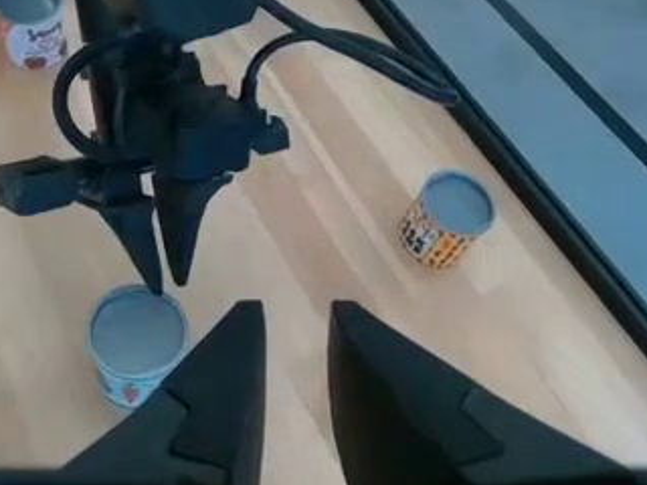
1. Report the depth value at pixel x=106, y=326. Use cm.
around 40.9 centimetres
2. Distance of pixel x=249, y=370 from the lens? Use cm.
around 7.7 centimetres
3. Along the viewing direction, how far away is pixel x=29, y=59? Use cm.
around 58.2 centimetres
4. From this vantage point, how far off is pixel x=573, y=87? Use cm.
around 210.8 centimetres
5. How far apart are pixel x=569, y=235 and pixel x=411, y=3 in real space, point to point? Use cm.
around 170.1 centimetres
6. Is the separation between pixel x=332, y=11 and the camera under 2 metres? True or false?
true
